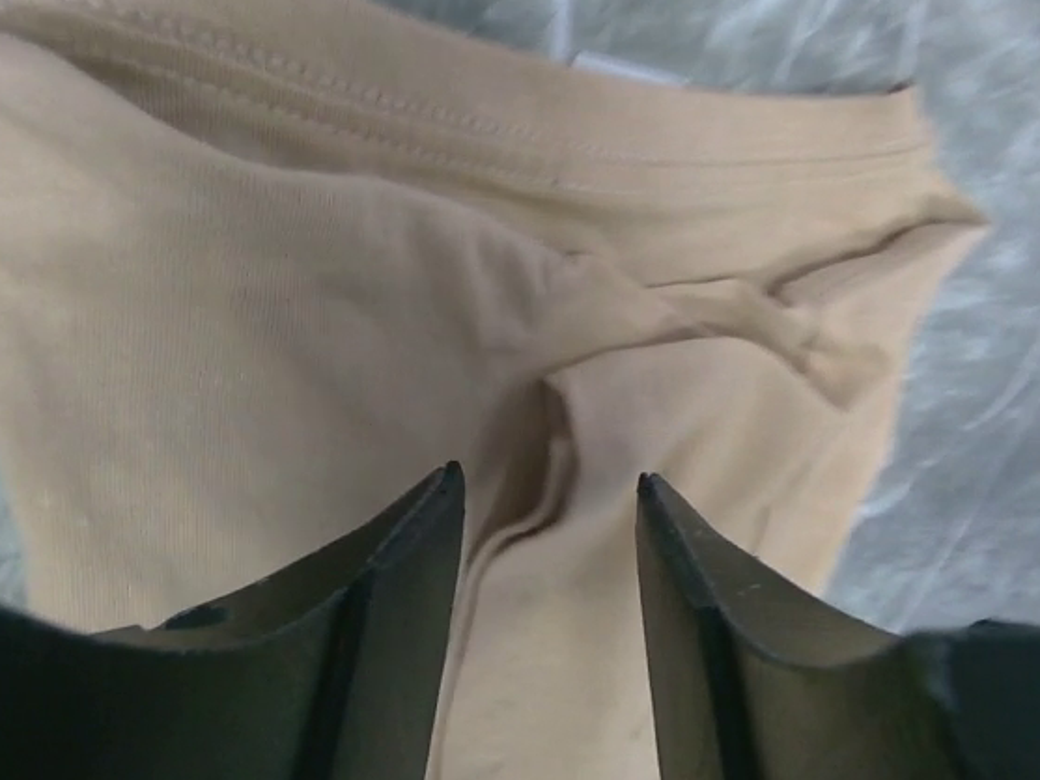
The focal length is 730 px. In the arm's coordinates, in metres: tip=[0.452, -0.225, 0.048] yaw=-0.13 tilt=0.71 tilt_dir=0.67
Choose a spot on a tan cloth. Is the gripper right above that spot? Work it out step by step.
Tan cloth: pixel (322, 245)
Where the gripper would land: (502, 444)
Offset right in the image ≈ -0.037 m
Offset up in the image ≈ 0.051 m
Image right, in the arm's axes = (cos(yaw), sin(yaw)) = (cos(-0.13), sin(-0.13)) = (0.992, -0.130)
Image up, in the arm's axes = (-sin(yaw), cos(yaw)) = (0.130, 0.992)
Move = offset right × image right + offset up × image up = -0.037 × (0.992, -0.130) + 0.051 × (0.130, 0.992) = (-0.030, 0.055) m
Target = tip + move = (0.452, -0.225) + (-0.030, 0.055) = (0.422, -0.170) m
Length of the move = √((-0.030)² + 0.055²) = 0.063 m
Lined up (within 0.02 m)? 0.063 ≥ 0.02, so no
